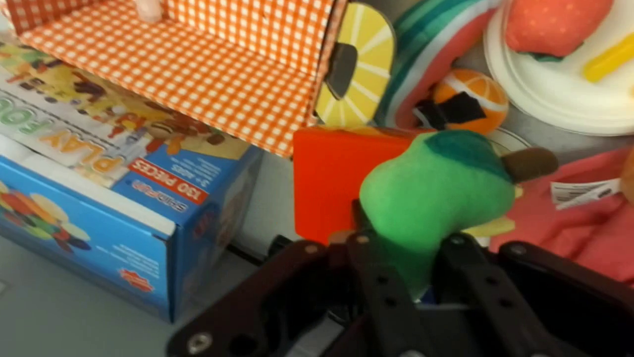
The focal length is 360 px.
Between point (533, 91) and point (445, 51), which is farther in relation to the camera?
point (533, 91)

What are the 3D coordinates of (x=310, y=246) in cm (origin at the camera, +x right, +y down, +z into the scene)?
(-0.2, 2.2, 12.0)

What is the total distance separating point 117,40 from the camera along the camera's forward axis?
0.32 meters

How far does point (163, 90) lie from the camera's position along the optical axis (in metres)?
0.29

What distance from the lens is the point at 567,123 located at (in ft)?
0.94

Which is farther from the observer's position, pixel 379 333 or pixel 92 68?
pixel 92 68

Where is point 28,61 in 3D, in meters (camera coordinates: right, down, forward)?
(-0.271, -0.110, 0.340)

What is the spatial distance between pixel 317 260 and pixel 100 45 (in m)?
0.31

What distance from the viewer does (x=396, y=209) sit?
5.12 inches

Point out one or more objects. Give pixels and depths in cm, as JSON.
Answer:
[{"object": "green pear-shaped plush toy", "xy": [431, 193], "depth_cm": 12.9}]

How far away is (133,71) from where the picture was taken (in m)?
0.30

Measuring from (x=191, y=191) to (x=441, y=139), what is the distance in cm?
22.4

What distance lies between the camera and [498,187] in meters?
0.13

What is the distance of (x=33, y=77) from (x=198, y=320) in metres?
0.35

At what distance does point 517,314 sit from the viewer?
0.08 metres

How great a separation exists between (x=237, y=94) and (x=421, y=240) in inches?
8.98

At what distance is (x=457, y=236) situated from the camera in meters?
0.13

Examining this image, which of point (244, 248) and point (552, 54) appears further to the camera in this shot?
point (244, 248)
